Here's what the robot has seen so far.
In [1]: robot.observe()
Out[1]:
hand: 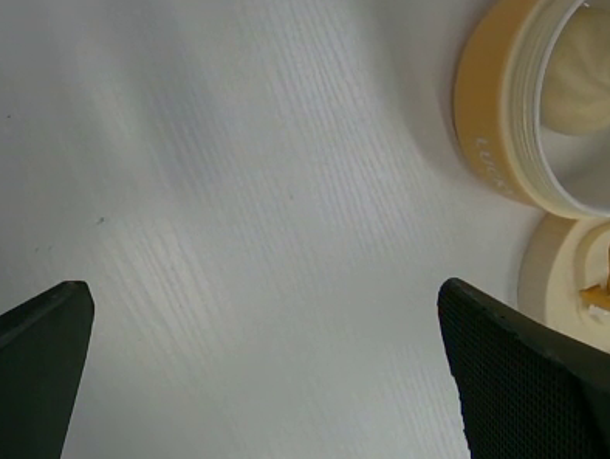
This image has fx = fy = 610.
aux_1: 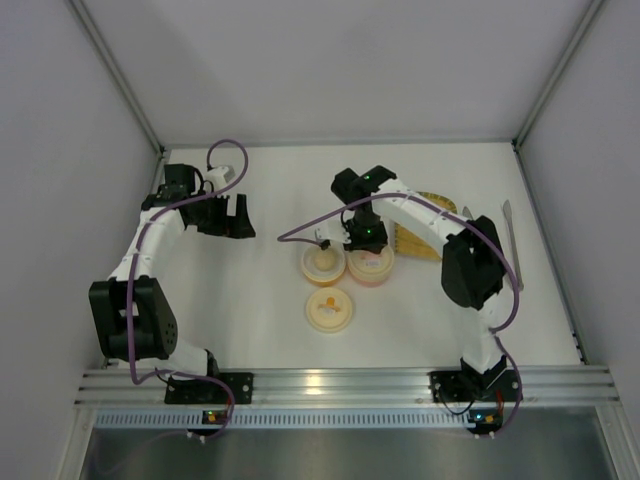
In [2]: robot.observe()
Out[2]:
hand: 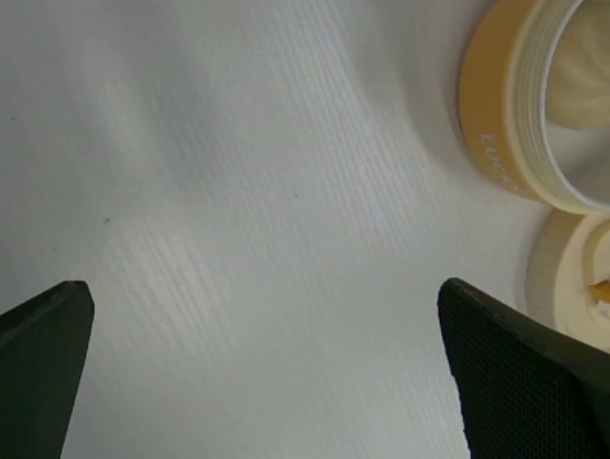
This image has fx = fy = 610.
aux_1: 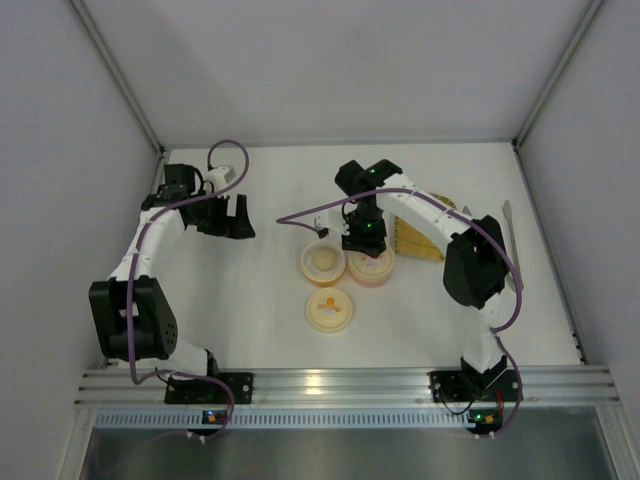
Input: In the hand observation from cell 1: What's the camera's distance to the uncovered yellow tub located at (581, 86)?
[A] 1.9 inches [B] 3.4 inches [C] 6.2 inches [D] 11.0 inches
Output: D
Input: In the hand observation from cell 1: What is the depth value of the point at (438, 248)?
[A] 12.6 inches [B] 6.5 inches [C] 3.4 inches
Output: A
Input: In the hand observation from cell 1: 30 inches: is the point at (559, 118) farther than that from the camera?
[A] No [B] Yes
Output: A
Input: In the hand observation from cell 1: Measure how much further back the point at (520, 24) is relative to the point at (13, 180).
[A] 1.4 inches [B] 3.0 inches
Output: A
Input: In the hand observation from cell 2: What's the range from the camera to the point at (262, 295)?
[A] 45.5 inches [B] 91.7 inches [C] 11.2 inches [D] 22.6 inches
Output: C
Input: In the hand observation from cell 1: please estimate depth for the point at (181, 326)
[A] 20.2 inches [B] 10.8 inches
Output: B
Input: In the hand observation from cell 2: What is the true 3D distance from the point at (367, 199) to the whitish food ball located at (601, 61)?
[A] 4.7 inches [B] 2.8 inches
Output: A
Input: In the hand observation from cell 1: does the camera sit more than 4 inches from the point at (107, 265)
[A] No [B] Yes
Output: B
